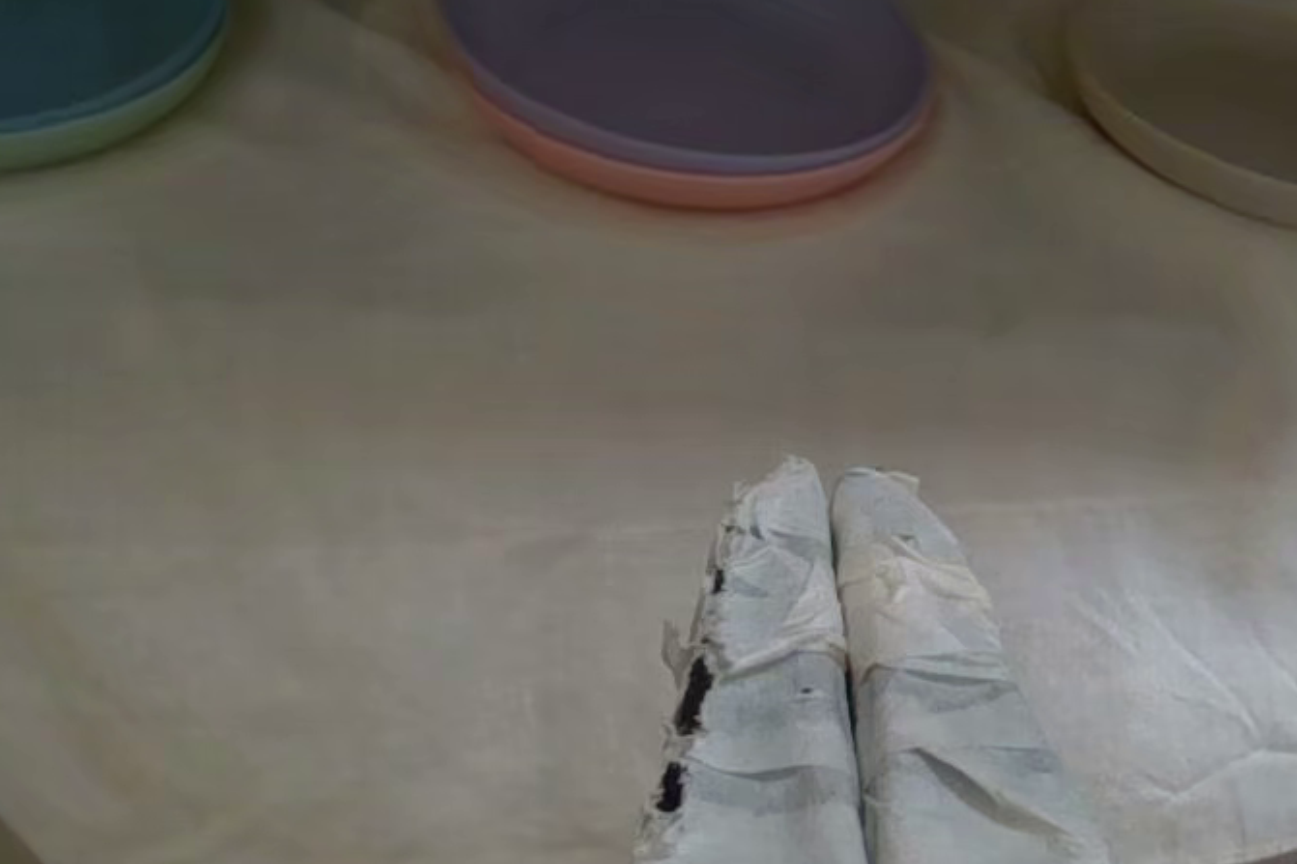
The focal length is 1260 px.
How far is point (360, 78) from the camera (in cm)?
48.1
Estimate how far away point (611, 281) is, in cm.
44.6
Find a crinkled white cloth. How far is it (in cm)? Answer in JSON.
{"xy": [219, 433], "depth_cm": 42.5}
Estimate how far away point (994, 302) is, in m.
0.47
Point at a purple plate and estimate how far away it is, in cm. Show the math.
Location: (698, 47)
Endpoints: (439, 2), (928, 72)
Span in the image = sqrt((928 - 439)^2 + (72 - 2)^2) = 494 px
True span: about 19.5 cm
Depth = focal length * true span / span in the image = 1260 * 19.5 / 494 = 49.7 cm
